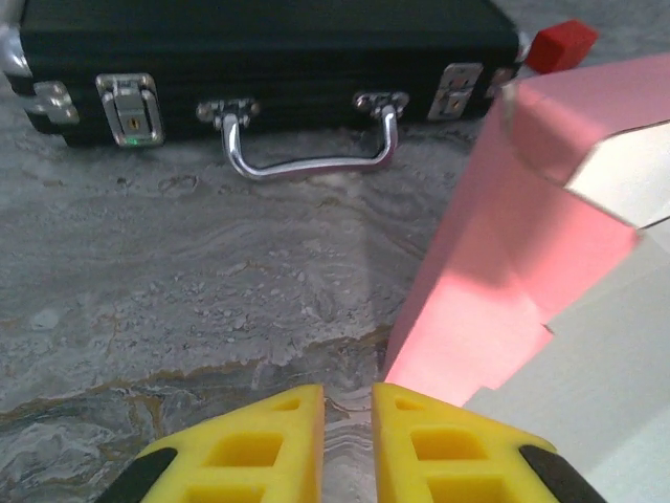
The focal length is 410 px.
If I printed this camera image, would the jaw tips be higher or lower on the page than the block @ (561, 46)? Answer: In the camera image, the jaw tips appear lower than the block @ (561, 46).
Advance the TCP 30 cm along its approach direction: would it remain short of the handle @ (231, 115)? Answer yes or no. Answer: no
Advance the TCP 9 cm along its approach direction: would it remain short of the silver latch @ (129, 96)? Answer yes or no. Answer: yes
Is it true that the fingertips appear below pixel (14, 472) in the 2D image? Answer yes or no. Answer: No.
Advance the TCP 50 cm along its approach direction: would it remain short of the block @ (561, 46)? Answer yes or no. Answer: no
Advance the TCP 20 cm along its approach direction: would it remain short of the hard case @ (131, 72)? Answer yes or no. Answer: no
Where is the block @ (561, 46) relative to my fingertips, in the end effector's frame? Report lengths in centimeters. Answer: The fingertips will meet the block @ (561, 46) after a gripper-frame move of 18.3 cm to the right, 8.0 cm up and 31.9 cm forward.
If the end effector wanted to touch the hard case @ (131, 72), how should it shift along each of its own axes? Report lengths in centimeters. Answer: In the end effector's own frame, reaching the hard case @ (131, 72) takes a move of 10.5 cm to the left, 6.5 cm up and 14.8 cm forward.
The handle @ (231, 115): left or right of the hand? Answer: Left!
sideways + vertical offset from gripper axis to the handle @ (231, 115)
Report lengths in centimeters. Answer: The alignment correction needed for the handle @ (231, 115) in the gripper's frame is 6.3 cm to the left and 4.2 cm up.
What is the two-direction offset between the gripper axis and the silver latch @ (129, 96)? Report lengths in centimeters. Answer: Shift 10.8 cm to the left and 5.4 cm up.
